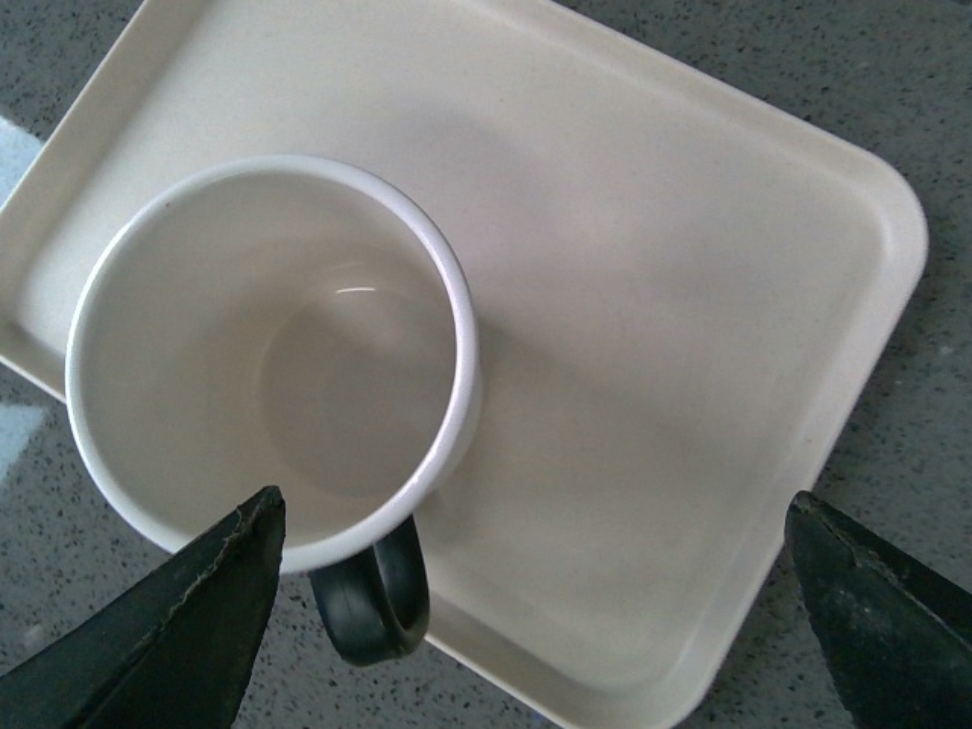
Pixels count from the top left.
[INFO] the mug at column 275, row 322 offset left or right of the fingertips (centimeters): 8 left
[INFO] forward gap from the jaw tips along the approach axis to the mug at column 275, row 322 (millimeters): 120
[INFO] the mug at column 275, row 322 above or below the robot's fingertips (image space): above
